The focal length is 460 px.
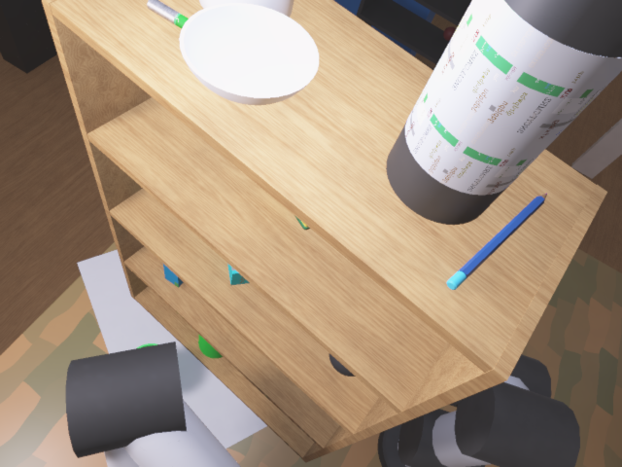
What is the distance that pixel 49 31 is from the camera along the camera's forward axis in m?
2.128

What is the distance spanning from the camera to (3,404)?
30.67 inches

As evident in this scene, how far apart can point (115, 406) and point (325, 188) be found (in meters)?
0.310

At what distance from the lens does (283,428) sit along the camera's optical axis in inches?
33.17

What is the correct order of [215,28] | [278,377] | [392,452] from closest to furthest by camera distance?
[215,28] < [278,377] < [392,452]

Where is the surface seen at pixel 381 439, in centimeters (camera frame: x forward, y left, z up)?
(85.8, -13.0, -38.0)

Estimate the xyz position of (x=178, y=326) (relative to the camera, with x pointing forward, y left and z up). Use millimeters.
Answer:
(895, 256, -179)

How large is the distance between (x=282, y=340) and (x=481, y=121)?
0.414 metres

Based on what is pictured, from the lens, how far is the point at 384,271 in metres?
0.317

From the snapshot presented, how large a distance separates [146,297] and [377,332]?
59.3 centimetres

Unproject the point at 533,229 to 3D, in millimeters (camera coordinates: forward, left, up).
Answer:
(365, -175, 3)

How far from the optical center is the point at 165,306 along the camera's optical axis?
90.8 cm

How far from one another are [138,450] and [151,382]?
7.6 cm

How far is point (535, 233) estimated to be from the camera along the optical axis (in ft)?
1.193

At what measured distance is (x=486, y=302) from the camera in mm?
322

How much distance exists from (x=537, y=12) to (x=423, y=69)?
0.229 meters

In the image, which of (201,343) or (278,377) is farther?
(201,343)

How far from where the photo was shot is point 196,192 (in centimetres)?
50.1

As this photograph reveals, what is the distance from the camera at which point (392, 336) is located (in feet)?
1.527

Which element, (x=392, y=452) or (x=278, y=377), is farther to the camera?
(x=392, y=452)

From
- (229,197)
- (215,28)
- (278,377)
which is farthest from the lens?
(278,377)

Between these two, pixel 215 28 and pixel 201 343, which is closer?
pixel 215 28

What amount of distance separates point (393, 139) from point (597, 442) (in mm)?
943
